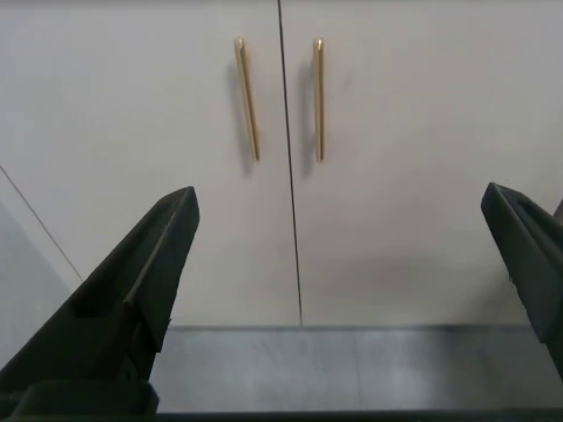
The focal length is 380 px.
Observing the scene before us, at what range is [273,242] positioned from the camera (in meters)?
0.651

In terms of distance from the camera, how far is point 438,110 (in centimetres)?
46.4

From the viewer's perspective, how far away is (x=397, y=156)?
1.694ft

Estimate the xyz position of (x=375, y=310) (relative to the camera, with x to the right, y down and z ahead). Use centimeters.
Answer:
(19.8, 20.7, 79.0)

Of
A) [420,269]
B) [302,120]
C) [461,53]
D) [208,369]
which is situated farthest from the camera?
[208,369]

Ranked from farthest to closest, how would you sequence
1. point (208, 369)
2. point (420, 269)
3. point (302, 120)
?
point (208, 369)
point (420, 269)
point (302, 120)

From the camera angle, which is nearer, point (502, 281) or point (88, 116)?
point (88, 116)

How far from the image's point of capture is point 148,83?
18.19 inches

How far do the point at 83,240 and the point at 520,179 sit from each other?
0.695 metres

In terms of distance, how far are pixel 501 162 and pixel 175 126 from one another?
44.4 centimetres

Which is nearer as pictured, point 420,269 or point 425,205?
point 425,205

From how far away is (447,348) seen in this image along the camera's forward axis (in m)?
0.889

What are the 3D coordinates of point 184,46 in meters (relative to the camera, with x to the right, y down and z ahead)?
(-0.104, -0.179, 0.427)

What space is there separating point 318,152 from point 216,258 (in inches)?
11.78

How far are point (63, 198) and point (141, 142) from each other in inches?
6.92

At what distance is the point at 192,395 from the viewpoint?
863 millimetres

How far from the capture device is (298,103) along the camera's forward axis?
0.469m

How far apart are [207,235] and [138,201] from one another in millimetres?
116

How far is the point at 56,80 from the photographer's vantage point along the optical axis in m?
0.466

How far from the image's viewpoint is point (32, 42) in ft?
1.434

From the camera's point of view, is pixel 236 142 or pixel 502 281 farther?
pixel 502 281

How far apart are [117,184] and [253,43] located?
293mm

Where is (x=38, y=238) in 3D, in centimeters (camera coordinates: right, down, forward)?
(-39.8, 4.5, 66.3)
